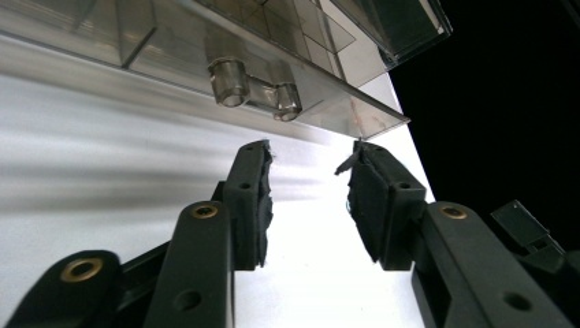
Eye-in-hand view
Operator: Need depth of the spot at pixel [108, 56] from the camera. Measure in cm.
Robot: 11.6
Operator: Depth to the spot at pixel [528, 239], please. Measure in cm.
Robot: 24.8
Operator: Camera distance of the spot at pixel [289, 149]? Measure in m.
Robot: 0.192
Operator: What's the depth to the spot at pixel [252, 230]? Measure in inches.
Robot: 2.9
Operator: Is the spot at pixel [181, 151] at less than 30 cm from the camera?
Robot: yes
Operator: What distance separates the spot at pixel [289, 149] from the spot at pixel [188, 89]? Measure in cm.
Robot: 7.5
